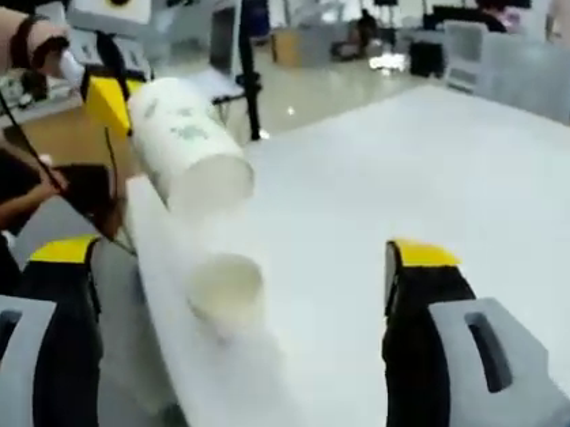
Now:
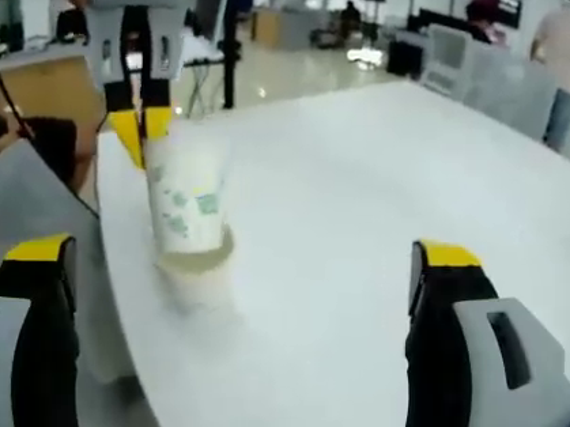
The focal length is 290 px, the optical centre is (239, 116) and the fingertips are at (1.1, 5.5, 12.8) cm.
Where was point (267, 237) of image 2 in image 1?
[298, 262]
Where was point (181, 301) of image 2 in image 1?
[218, 328]
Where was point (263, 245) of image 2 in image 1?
[294, 268]
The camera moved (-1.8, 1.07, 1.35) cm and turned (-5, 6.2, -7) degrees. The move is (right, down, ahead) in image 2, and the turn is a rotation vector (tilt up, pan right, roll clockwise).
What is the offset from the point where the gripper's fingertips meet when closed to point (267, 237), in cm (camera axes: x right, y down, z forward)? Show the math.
Match in image 1: (298, 262)
Lens distortion: too large to triangulate
Estimated depth ≈ 36.3 cm
Right of the camera ≈ 3.7 cm
Down from the camera ≈ 16.2 cm
From the fingertips = (right, down, depth) − fingertips = (3.7, 16.2, 36.3) − (1.1, 5.5, 12.8) = (2.6, 10.7, 23.5) cm
Between the fingers? no
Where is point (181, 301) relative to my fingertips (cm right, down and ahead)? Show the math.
Match in image 1: (218, 328)
Lens distortion: large, but it mostly cancels out here
Corrected for the turn = (218, 328) rotated by (5, -6.2, 7) degrees = (165, 289)
Disparity in x = 165 − 181 = -16 px
Pixels from centre = 165 − 239 = -74 px
Depth = (focal length × move right − pixels from centre × move ahead) / disparity = (290 × (-1.8) − (-74) × 1.35) / (-16) = (-522 − (-99.9)) / (-16) = -422.1 / (-16) = 26.4 cm
Right of the camera ≈ -6.3 cm
Down from the camera ≈ 20.1 cm
From the fingertips = (right, down, depth) − fingertips = (-6.3, 20.1, 26.4) − (1.1, 5.5, 12.8) = (-7.4, 14.6, 13.6) cm
Between the fingers? no
